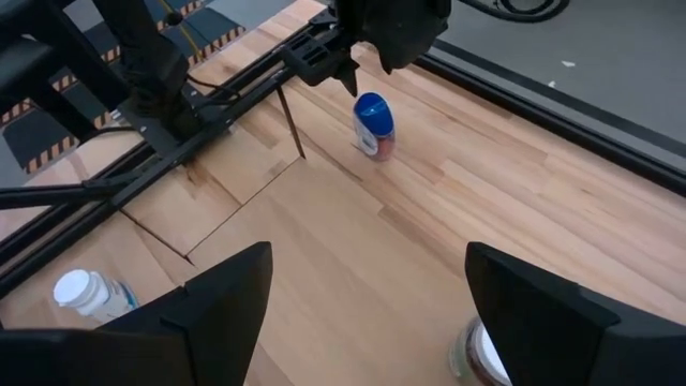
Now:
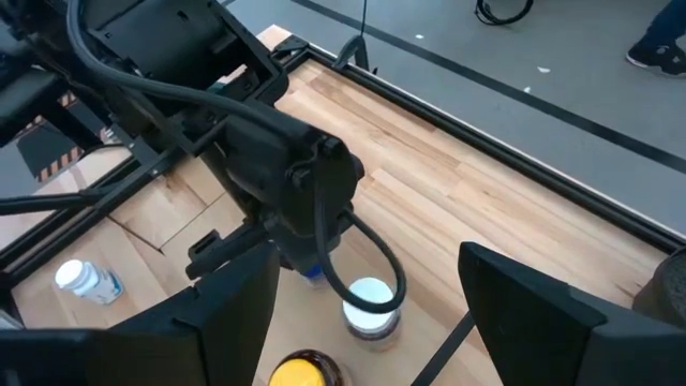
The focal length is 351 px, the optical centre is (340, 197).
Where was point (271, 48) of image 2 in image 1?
[306, 21]
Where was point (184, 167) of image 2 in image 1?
[209, 155]
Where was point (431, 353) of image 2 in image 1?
out of view
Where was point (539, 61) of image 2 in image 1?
[565, 55]
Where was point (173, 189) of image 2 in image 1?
[195, 182]
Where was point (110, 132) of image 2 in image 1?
[117, 113]
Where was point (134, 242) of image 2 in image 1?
[150, 246]
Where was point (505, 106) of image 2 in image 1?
hidden
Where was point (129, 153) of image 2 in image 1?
[139, 139]
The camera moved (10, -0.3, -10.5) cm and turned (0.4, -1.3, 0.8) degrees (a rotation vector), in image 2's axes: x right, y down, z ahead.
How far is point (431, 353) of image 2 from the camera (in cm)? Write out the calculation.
Same point in image 1: out of view, so can't triangulate
Estimated depth ≈ 40.9 cm
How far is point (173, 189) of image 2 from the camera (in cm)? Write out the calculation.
Same point in image 1: (195, 182)
Lens distortion: small
With the camera's turn undone = (195, 182) rotated by (-0.4, 1.3, -0.8) degrees = (204, 187)
Shift in x = 204 - 173 = 31 px
Pixels from centre = 204 - 340 = -136 px
Depth = (focal length · move right - pixels from centre · move ahead) / shift = (351 · 10 - (-136) · (-10.5)) / 31 = (3510 - 1428) / 31 = 2082 / 31 = 67.2 cm
